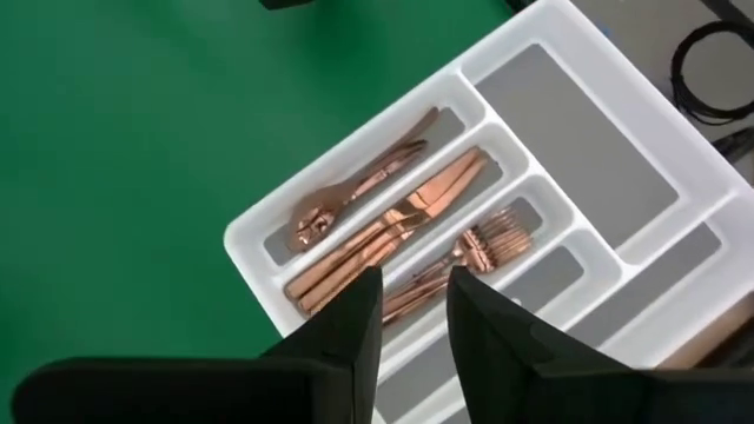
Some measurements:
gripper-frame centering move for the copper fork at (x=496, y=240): Right: 96 millimetres, down: 89 millimetres.
